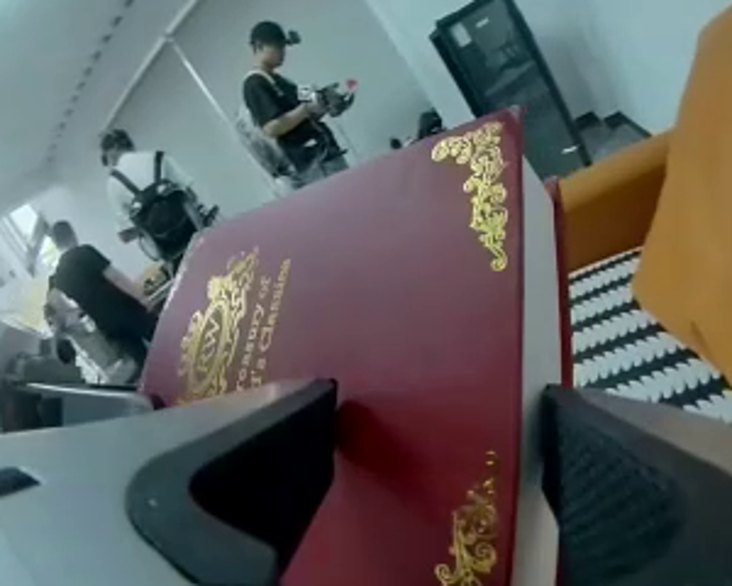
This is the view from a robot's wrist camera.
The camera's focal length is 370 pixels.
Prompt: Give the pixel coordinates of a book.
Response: (374, 418)

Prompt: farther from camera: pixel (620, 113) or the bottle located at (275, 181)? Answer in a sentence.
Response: This image doesn't seem to have a bottle in it.

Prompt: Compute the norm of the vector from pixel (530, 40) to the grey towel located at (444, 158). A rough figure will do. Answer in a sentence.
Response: I'd need a view that shows the grey towel, and this one doesn't.

